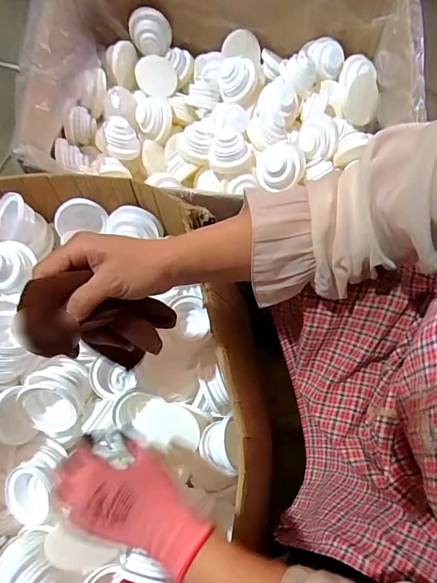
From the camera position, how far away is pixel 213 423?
1.596ft

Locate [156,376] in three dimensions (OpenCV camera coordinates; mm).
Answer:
(-82, 121, 504)

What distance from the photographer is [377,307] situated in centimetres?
44.5

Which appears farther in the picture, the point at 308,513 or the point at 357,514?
the point at 308,513

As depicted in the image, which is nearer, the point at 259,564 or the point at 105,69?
the point at 259,564

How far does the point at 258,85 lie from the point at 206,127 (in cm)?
14.4

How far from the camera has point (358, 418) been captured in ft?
1.463

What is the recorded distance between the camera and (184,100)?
82.8cm

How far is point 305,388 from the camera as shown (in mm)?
494

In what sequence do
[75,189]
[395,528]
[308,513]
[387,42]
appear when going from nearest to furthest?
[395,528]
[308,513]
[75,189]
[387,42]

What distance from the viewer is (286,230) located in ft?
1.236

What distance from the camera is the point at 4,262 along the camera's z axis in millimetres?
502

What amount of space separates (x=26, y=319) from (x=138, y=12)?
725mm

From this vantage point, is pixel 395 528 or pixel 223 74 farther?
pixel 223 74

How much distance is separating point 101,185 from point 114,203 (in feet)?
0.096

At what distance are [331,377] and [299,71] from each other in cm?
64.2

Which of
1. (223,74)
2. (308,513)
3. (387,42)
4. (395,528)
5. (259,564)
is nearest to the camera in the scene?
(259,564)

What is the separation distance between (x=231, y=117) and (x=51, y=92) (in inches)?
12.23

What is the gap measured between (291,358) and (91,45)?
26.17 inches

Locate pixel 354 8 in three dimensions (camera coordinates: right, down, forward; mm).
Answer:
(255, -492, 811)

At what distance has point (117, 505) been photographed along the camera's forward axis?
29.7 centimetres

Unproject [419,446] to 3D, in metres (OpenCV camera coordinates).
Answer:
(0.163, 0.126, 0.275)

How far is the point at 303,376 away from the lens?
0.497 meters
